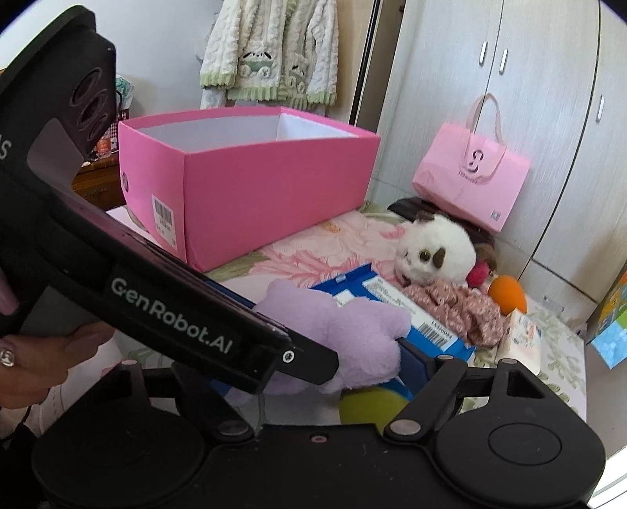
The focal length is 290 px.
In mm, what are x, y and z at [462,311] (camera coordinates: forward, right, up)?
(216, 117, -26)

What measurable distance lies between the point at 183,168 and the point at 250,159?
61mm

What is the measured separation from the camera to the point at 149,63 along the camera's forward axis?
0.969 m

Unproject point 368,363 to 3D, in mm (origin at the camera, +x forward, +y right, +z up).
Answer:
(122, 22, -37)

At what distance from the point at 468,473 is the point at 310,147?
0.282 meters

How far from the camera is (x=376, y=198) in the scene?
1.108 meters

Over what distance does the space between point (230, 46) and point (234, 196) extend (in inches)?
34.96

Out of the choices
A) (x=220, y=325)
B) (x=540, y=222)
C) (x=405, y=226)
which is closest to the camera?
(x=220, y=325)

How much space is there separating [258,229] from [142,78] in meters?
1.443

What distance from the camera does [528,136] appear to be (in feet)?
2.159

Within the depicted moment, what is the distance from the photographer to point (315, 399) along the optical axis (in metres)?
0.173

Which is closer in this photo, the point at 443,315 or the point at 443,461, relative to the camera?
the point at 443,461

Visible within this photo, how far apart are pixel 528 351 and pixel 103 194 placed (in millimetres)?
1344

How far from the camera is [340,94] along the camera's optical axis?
1101 mm

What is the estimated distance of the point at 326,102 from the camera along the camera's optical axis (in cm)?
102.1

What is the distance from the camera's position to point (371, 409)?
14.3 centimetres

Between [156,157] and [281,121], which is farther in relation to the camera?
[281,121]

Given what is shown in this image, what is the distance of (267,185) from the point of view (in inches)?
9.92

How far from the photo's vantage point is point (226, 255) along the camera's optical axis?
259 mm

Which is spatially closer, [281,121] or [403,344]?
[403,344]

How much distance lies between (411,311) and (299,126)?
0.363 meters

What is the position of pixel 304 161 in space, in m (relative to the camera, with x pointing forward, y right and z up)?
(0.272, -0.013, 0.116)

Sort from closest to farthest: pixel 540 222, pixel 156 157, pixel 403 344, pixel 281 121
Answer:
pixel 403 344 → pixel 156 157 → pixel 281 121 → pixel 540 222
